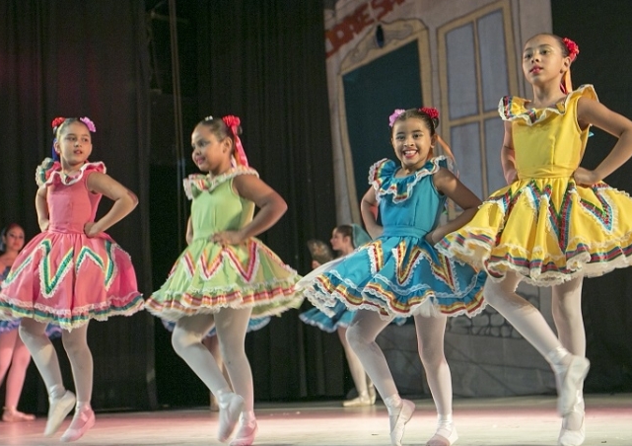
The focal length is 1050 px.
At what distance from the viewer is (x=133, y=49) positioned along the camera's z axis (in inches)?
296

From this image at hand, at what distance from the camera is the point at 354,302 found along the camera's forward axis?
135 inches

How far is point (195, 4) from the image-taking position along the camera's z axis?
8209mm

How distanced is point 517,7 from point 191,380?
12.4ft

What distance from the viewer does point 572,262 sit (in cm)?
327

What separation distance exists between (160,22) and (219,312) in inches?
178

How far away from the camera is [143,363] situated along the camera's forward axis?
7478 millimetres

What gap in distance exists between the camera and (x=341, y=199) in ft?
25.4

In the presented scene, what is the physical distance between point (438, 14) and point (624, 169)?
1.64 metres

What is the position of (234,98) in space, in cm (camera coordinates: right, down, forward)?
(-62, -94, 792)

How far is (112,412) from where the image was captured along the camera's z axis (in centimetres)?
726

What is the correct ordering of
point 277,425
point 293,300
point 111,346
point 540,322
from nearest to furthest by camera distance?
1. point 540,322
2. point 293,300
3. point 277,425
4. point 111,346

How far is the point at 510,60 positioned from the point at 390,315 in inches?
139

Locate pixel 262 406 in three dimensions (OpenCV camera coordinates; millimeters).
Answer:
(-371, 1275, 7343)

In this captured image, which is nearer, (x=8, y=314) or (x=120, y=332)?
(x=8, y=314)

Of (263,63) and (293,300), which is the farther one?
(263,63)

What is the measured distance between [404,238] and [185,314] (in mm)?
936

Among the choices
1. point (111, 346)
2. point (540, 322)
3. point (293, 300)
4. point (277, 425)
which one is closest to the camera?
point (540, 322)

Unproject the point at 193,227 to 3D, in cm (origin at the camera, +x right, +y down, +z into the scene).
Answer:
(-49, 2, 423)

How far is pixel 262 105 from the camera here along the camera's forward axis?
7.89 meters

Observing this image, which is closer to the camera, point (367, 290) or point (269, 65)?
point (367, 290)

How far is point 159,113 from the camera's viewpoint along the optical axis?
7899 mm

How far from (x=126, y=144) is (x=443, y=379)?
4.34 m
